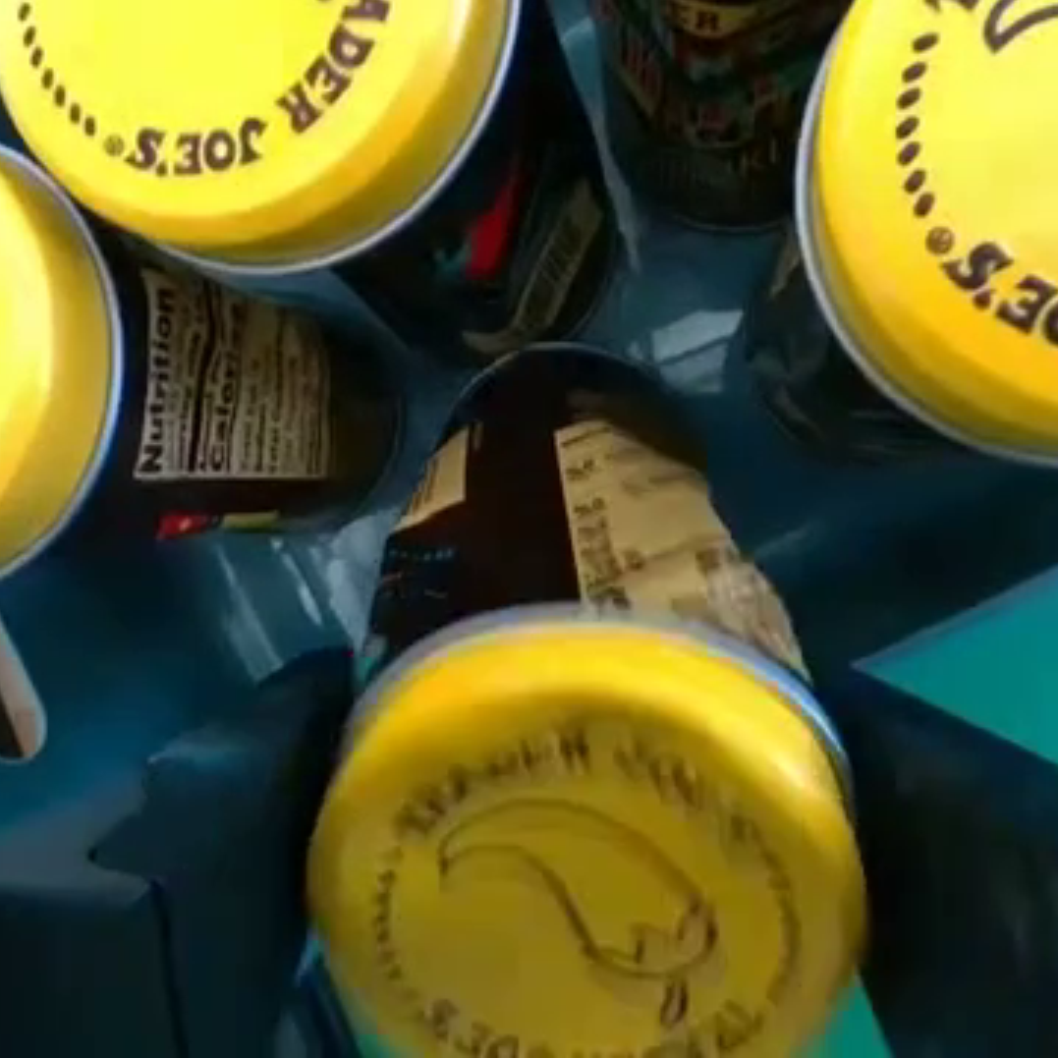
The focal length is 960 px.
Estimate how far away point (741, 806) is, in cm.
7.1
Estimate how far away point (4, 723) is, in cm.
15.6
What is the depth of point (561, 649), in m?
0.073
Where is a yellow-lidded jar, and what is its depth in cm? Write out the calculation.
Position in the image: (584, 879)
Edge pixels: (316, 832), (850, 832)
Span in the image = 850 - 316 = 534 px
Actual span ≈ 4.2 cm
Distance = focal length × actual span / span in the image = 960 × 4.2 / 534 = 7.6 cm
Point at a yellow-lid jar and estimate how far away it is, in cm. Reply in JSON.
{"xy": [290, 131], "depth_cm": 7.8}
